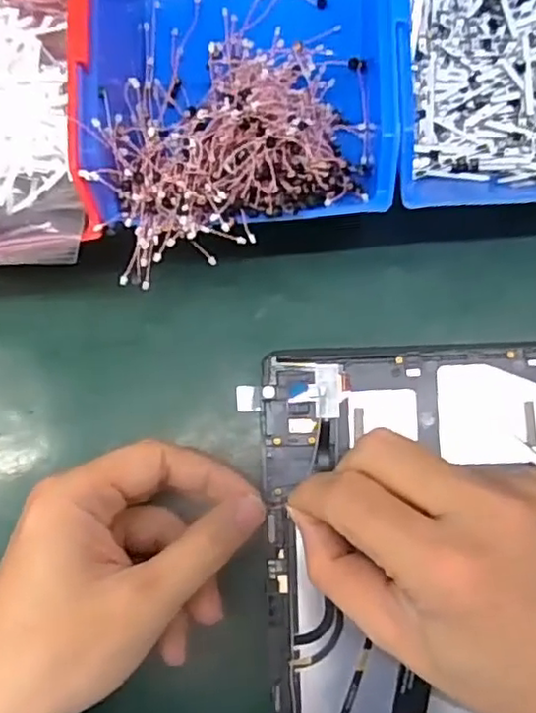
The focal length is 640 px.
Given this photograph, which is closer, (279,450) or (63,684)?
(63,684)

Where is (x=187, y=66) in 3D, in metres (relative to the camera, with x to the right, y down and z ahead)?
(-0.039, -0.139, 0.331)

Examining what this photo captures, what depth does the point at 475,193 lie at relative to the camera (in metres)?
0.30

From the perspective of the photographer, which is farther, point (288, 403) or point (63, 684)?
point (288, 403)

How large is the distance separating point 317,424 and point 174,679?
151 millimetres

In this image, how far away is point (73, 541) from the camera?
22.6 cm

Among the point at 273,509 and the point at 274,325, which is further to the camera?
the point at 274,325

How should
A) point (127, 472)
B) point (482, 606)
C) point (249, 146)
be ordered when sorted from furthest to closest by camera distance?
point (249, 146) → point (127, 472) → point (482, 606)

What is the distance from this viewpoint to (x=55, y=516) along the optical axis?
22.8 centimetres

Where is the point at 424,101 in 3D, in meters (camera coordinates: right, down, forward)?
(0.073, -0.116, 0.309)

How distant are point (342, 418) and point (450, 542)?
0.266 ft

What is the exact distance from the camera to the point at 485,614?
19.3 cm

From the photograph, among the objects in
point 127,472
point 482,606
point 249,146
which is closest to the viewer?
point 482,606

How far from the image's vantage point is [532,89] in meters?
0.30

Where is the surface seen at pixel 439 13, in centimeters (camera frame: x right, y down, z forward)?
(8.1, -15.8, 31.6)

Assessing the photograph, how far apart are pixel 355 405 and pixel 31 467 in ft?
0.52

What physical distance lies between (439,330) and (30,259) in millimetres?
181

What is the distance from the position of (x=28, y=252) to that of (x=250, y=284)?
100mm

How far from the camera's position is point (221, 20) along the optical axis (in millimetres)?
332

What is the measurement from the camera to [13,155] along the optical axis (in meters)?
0.29

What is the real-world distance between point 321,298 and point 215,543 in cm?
12.9

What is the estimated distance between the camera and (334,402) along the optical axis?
0.893 ft

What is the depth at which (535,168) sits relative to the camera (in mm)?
295
